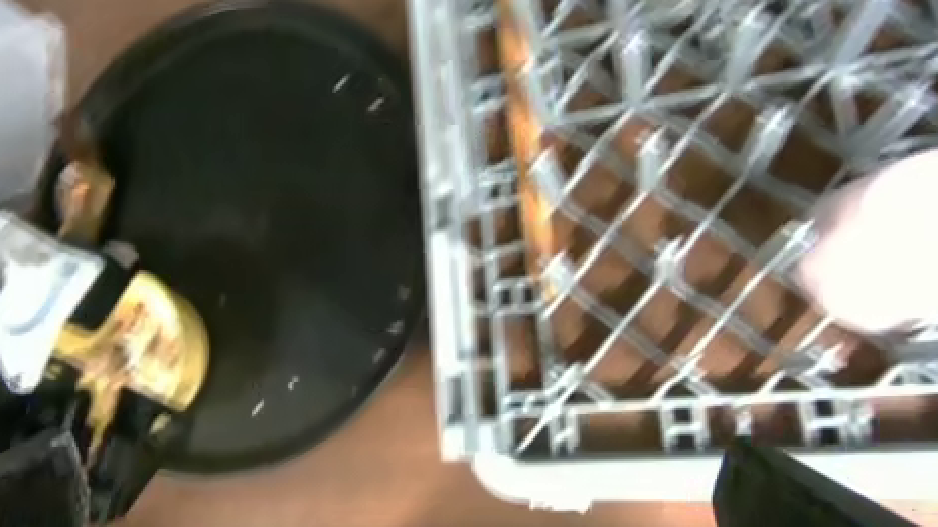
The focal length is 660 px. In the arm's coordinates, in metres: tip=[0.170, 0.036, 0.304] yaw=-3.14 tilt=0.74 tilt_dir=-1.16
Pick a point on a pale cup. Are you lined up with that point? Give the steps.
Pale cup: at (932, 240)
Going straight down, the gripper lands at: (575, 408)
Gap right in the image ≈ 0.145 m
Gap up in the image ≈ 0.068 m
Image right, in the arm's axes = (cos(yaw), sin(yaw)) = (cos(-3.14), sin(-3.14)) = (-1.000, -0.002)
Image up, in the arm's axes = (-sin(yaw), cos(yaw)) = (0.002, -1.000)
Move = gap right × image right + gap up × image up = 0.145 × (-1.000, -0.002) + 0.068 × (0.002, -1.000) = (-0.145, -0.068) m
Goal = tip + move = (0.170, 0.036) + (-0.145, -0.068) = (0.025, -0.032) m
Length of the move = √((-0.145)² + (-0.068)²) = 0.160 m
Lined up (within 0.02 m)? 0.160 ≥ 0.02, so no
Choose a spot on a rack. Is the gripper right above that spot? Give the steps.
Rack: at (429, 169)
Going straight down, the gripper lands at: (575, 408)
Gap right in the image ≈ -0.059 m
Gap up in the image ≈ 0.120 m
Image right, in the arm's axes = (cos(yaw), sin(yaw)) = (cos(-3.14), sin(-3.14)) = (-1.000, -0.002)
Image up, in the arm's axes = (-sin(yaw), cos(yaw)) = (0.002, -1.000)
Move = gap right × image right + gap up × image up = -0.059 × (-1.000, -0.002) + 0.120 × (0.002, -1.000) = (0.059, -0.120) m
Goal = tip + move = (0.170, 0.036) + (0.059, -0.120) = (0.229, -0.084) m
Length of the move = √(0.059² + (-0.120)²) = 0.134 m
Lined up (within 0.02 m)? 0.134 ≥ 0.02, so no
